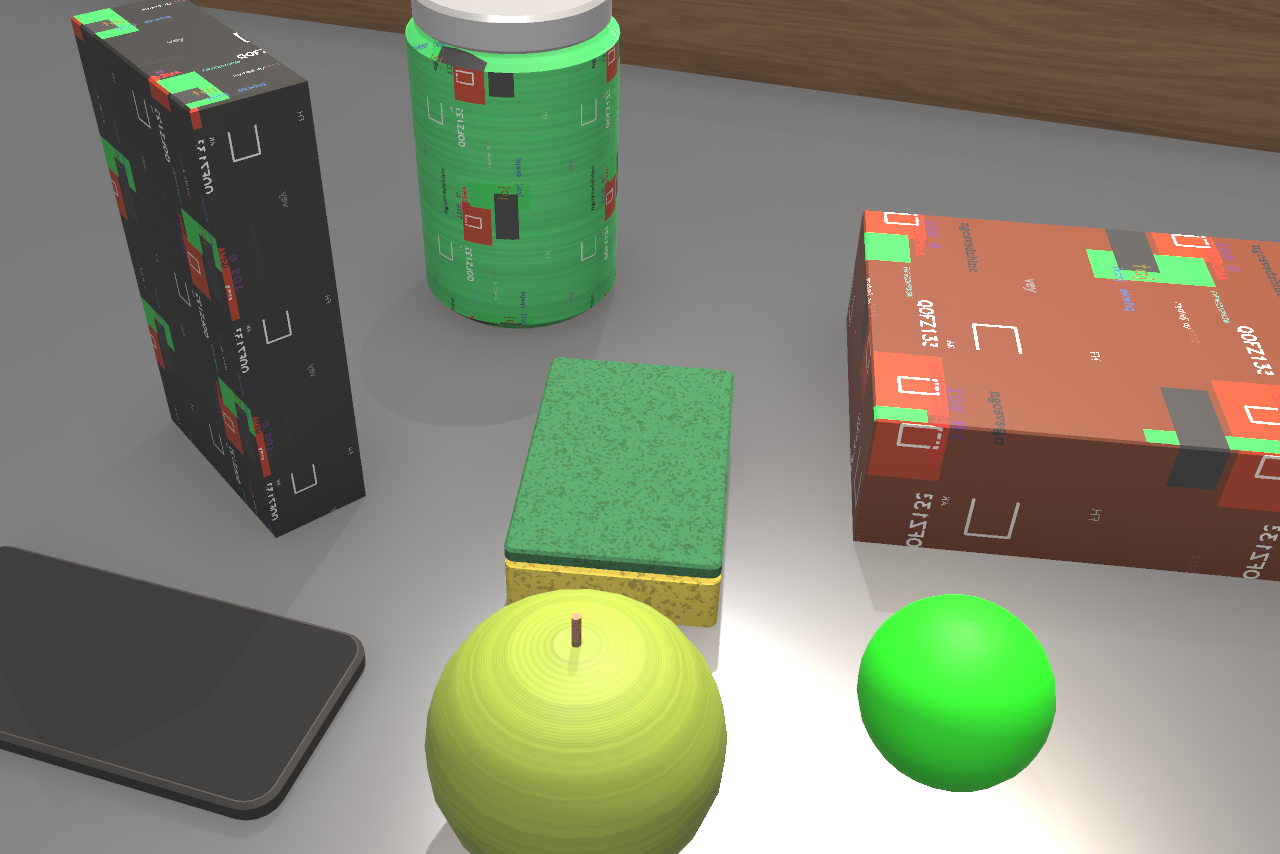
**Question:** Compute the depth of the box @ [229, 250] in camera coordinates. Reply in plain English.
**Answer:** Somewhere near 39.0 cm.

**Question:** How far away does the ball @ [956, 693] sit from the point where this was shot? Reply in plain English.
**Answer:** I'd say 35.1 cm.

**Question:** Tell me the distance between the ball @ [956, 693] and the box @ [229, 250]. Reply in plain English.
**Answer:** Around 24.8 cm.

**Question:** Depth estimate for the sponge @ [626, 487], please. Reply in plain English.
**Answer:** Roughly 44.3 cm from the viewpoint.

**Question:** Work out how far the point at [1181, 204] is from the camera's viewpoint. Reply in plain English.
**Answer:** The depth is 67.8 cm.

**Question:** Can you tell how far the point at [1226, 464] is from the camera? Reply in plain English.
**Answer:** Approximately 42.9 cm.

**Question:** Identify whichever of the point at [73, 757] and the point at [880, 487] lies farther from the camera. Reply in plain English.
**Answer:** The point at [880, 487], by depth.

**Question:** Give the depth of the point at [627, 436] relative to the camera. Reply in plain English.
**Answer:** The depth is 46.5 cm.

